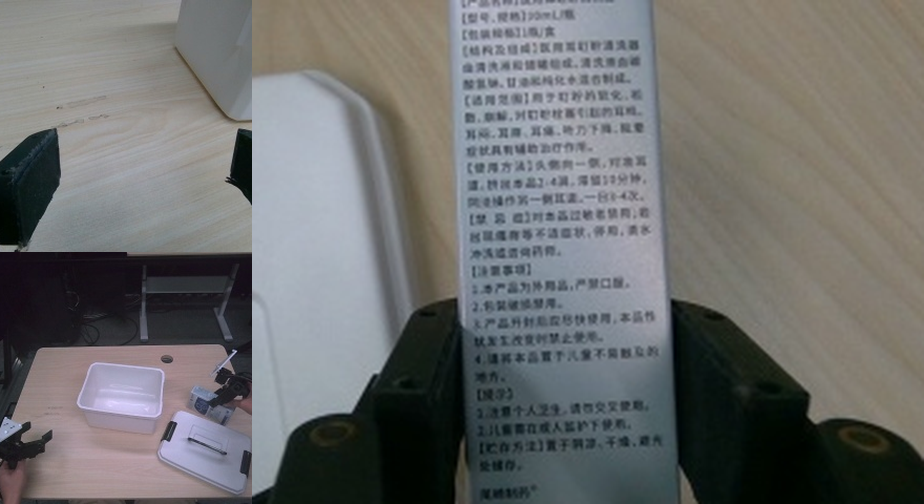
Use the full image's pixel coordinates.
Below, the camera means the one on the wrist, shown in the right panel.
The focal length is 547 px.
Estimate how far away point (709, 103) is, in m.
0.177
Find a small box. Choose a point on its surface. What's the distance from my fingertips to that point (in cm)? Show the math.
Where the fingertips would meet: at (553, 332), depth ~ 11.2 cm
Small box: at (561, 302), depth ~ 7.5 cm
Ahead = object depth - fingertip depth = 7.5 - 11.2 = -3.7 cm
Right of the fingertips ~ -0.2 cm
Down from the fingertips ~ -0.6 cm
Straight-line distance = sqrt(ahead**2 + right**2 + down**2) = sqrt((-3.7)**2 + (-0.2)**2 + (-0.6)**2) = 3.8 cm
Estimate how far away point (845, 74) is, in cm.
17.7
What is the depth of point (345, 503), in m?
0.056
